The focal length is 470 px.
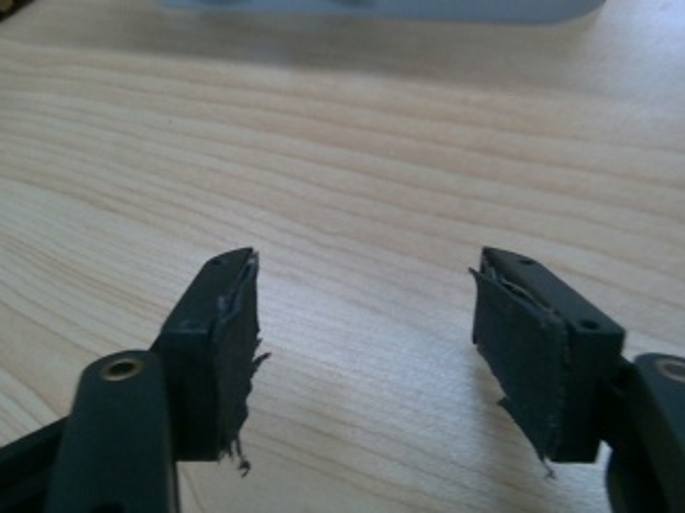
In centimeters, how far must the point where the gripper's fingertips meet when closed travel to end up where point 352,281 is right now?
2.8

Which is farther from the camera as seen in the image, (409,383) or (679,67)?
(679,67)

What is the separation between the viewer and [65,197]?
0.190 meters

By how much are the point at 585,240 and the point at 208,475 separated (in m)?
0.121

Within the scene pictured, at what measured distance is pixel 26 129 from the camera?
8.84 inches

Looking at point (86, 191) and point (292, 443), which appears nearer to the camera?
point (292, 443)

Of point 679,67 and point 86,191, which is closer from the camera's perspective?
point 679,67

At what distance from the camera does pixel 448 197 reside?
14.9cm

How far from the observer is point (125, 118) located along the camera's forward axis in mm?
210

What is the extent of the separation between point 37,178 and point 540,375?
21.7cm

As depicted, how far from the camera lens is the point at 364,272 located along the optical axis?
0.463 ft

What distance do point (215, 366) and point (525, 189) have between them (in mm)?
113

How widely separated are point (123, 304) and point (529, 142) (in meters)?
0.146

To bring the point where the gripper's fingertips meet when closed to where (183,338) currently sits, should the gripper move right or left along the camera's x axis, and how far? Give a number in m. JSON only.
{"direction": "left", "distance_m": 0.028}

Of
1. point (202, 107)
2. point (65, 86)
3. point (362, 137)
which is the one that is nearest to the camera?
point (362, 137)

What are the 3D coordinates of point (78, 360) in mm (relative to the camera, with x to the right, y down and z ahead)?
(-86, 34, 147)

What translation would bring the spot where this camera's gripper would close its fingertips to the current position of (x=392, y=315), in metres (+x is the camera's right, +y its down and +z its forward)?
(0.009, 0.008, 0.020)

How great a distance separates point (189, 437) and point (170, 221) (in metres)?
0.115

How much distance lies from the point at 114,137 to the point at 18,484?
0.177m

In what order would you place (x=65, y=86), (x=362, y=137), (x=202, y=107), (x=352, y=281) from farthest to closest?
(x=65, y=86) > (x=202, y=107) > (x=362, y=137) > (x=352, y=281)

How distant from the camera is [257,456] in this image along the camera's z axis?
0.393 ft

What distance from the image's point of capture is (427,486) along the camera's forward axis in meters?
0.108

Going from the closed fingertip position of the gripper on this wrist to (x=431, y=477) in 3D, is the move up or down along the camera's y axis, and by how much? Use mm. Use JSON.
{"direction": "down", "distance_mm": 44}

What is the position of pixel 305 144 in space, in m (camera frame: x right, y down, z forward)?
(-0.014, -0.042, 0.176)

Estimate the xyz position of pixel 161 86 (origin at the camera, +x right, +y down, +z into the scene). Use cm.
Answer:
(-8.6, -8.1, 21.7)

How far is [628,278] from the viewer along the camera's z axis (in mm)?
124

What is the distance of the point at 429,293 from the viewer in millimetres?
133
